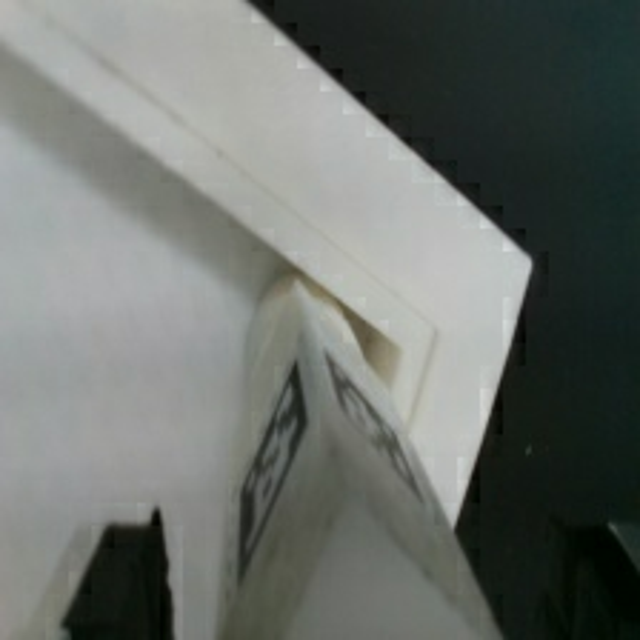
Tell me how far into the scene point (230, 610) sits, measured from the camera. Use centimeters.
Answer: 7.4
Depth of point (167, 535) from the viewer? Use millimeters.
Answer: 144
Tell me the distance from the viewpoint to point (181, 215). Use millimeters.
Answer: 132
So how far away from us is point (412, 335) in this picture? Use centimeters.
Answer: 12.2
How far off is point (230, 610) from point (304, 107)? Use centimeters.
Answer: 6.6
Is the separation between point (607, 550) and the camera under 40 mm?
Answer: no
